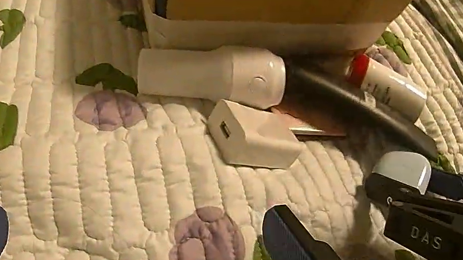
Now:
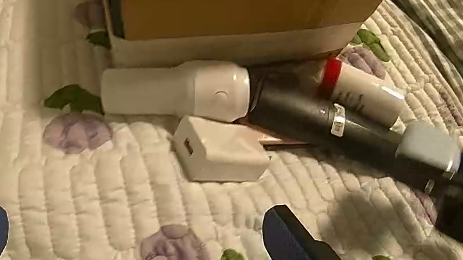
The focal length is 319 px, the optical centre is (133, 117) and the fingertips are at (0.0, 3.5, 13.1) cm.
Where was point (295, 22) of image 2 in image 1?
[330, 16]
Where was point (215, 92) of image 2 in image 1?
[252, 77]
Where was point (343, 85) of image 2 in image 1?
[372, 78]
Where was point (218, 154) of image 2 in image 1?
[256, 138]
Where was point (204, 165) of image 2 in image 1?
[241, 148]
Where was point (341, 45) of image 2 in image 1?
[368, 43]
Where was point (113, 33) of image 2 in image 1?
[153, 12]
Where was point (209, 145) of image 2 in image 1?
[246, 128]
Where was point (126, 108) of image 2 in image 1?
[161, 88]
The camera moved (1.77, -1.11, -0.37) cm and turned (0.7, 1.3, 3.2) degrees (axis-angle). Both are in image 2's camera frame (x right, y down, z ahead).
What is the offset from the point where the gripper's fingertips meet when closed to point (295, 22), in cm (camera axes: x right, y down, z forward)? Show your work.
Same point in image 1: (330, 16)
Lens distortion: too large to triangulate
Depth ≈ 19.1 cm
Right of the camera ≈ 11.0 cm
Down from the camera ≈ -6.5 cm
Offset = (right, down, depth) - fingertips = (11.0, -6.5, 19.1) - (0.0, 3.5, 13.1) = (11.0, -10.0, 6.0) cm
Would closing now pinch that exact spot? no
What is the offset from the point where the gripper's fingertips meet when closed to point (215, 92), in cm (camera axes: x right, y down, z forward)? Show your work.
Same point in image 1: (252, 77)
Lens distortion: too large to triangulate
Depth ≈ 19.2 cm
Right of the camera = (x - centre x) × depth / focal length = (215 - 133) × 19.2 / 319 = 4.9 cm
Down from the camera = (y - centre y) × depth / focal length = (92 - 117) × 19.2 / 319 = -1.5 cm
Offset = (right, down, depth) - fingertips = (4.9, -1.5, 19.2) - (0.0, 3.5, 13.1) = (4.9, -5.0, 6.1) cm
Would closing now pinch that exact spot? no
